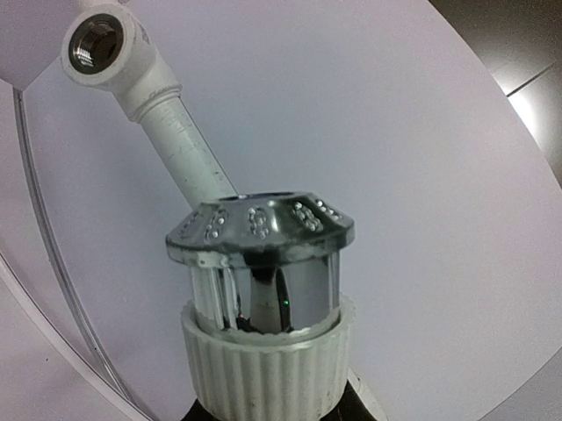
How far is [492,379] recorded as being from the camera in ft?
1.318

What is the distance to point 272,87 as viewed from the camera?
501mm

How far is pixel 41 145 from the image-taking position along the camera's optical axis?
1.786 ft

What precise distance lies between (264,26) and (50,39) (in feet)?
1.771

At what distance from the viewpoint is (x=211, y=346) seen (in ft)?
0.197

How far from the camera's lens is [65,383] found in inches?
13.09

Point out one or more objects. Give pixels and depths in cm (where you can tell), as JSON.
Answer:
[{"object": "fitting", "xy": [95, 42], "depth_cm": 11.1}, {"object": "white faucet", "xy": [264, 299]}]

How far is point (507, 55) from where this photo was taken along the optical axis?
0.497 metres

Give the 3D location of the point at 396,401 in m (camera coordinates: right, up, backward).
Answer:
(0.210, -0.327, -0.420)

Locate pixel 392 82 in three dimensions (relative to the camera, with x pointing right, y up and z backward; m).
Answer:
(0.212, 0.233, -0.484)

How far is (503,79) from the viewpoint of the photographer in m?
0.491

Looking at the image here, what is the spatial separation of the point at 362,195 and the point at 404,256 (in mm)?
120

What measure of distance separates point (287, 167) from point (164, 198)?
21.7 centimetres

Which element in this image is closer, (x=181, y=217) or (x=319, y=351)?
(x=319, y=351)

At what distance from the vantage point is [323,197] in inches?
18.62

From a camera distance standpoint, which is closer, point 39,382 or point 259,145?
point 39,382

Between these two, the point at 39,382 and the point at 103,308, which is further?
the point at 103,308

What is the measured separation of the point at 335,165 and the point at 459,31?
46.1cm
